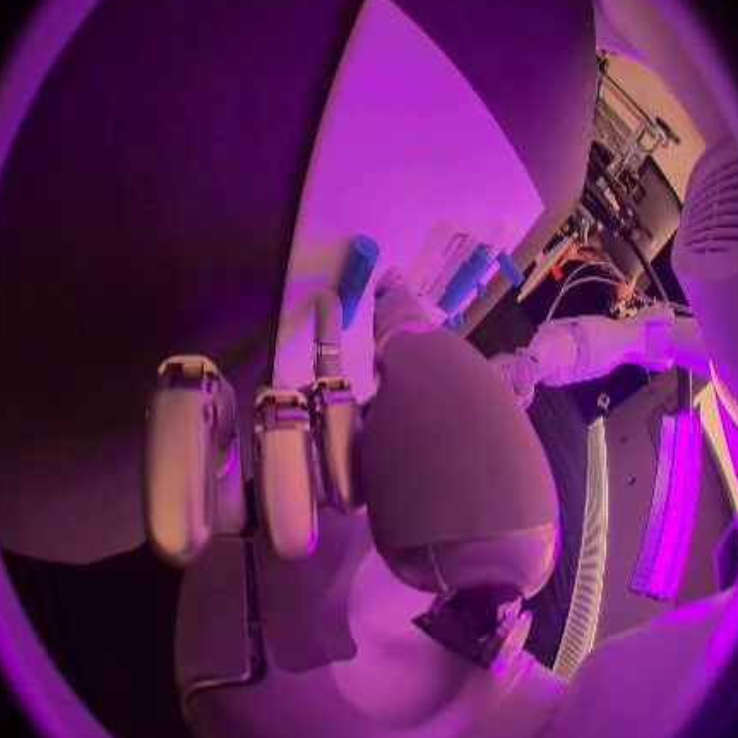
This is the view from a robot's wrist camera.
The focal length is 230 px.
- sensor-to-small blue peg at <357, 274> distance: 114 mm.
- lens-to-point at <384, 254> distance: 141 mm.
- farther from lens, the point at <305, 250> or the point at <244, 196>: The point at <305, 250>.
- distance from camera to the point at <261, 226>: 79 mm.
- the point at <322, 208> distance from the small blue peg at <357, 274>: 34 mm.
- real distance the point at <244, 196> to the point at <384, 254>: 94 mm.
